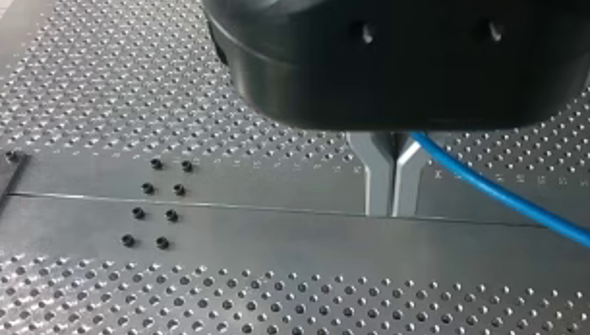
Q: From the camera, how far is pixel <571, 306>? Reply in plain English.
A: 46.5 centimetres or so.
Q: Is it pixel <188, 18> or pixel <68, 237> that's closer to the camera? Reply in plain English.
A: Pixel <68, 237> is closer.
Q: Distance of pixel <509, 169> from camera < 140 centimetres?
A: yes
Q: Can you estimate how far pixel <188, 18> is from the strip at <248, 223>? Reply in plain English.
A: Straight line: 32.9 centimetres.
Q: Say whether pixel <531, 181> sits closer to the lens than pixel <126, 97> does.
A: yes
